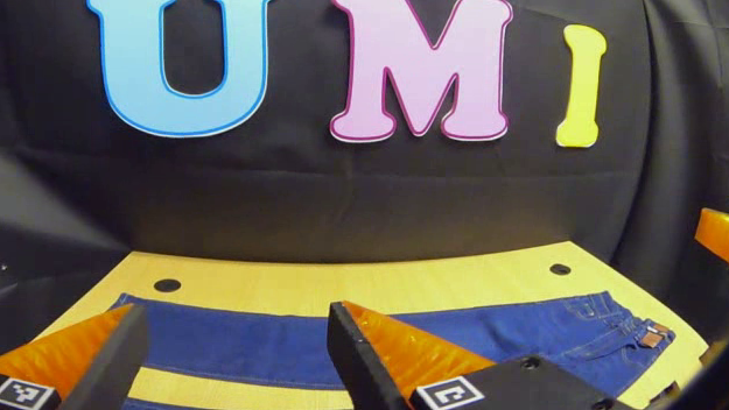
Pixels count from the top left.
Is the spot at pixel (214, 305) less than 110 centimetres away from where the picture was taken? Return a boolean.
true
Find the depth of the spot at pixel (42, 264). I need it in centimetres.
About 58.5 centimetres.
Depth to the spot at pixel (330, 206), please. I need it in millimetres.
Depth: 745 millimetres.
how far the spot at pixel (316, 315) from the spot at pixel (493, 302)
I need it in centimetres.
Approximately 36.1 centimetres.
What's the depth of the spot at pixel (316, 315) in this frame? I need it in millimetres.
The spot at pixel (316, 315) sits about 647 millimetres away.
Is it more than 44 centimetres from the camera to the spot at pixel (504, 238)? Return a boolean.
true
